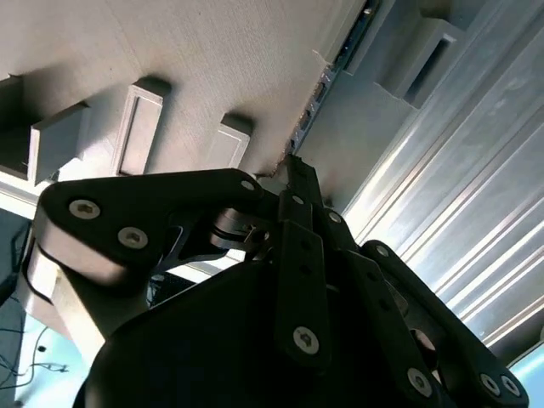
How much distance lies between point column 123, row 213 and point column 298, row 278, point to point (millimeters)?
46 mm

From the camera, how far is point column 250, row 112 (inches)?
7.2 in

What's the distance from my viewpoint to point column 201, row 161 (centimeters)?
19.8 cm

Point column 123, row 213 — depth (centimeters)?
8.2 cm

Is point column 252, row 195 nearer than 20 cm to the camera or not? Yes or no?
Yes

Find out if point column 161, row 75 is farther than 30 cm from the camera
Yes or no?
No

